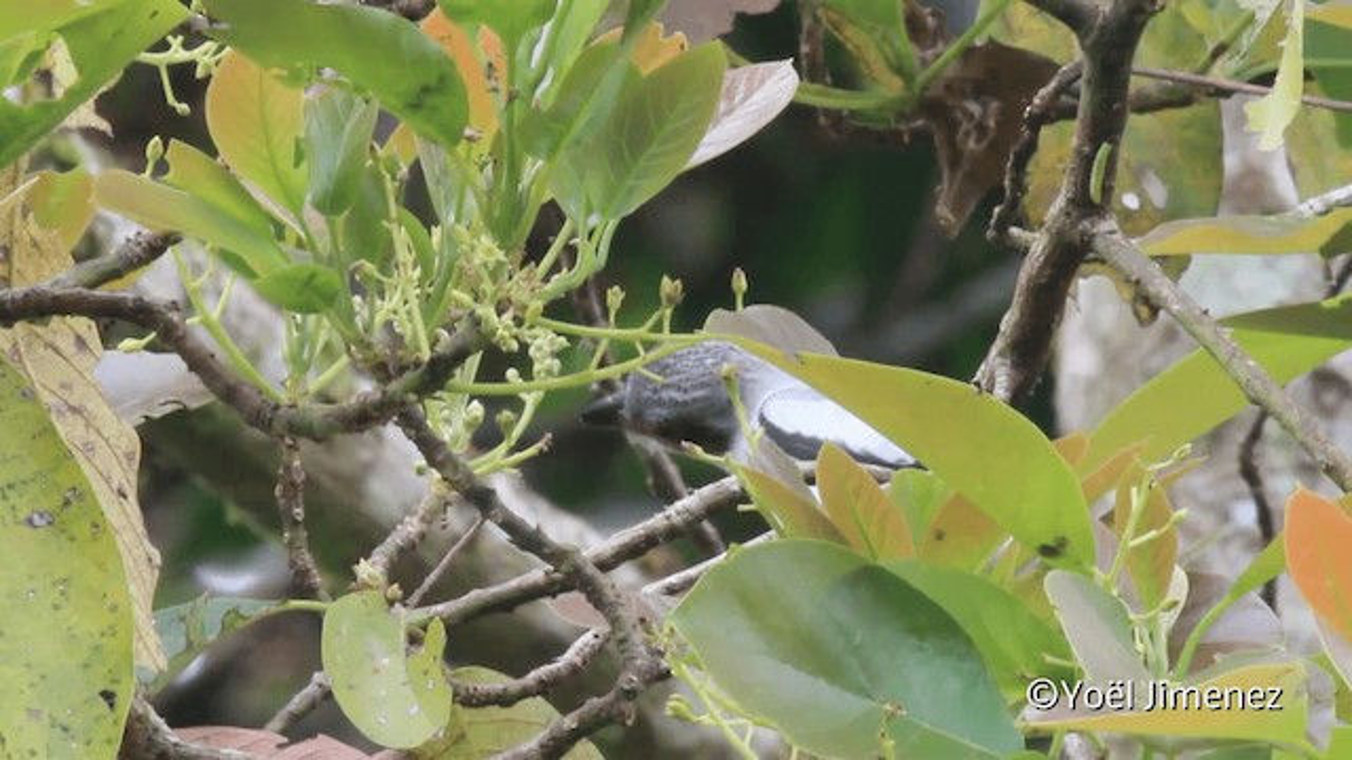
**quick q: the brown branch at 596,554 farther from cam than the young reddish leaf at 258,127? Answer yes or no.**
Yes.

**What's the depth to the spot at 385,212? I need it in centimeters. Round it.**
74 cm.

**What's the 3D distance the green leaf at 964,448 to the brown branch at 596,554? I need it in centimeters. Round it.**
20 cm.

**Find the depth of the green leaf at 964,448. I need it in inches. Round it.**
27 in.

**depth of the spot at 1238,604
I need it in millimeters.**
739 mm.

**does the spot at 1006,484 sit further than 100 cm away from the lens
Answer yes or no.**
No.

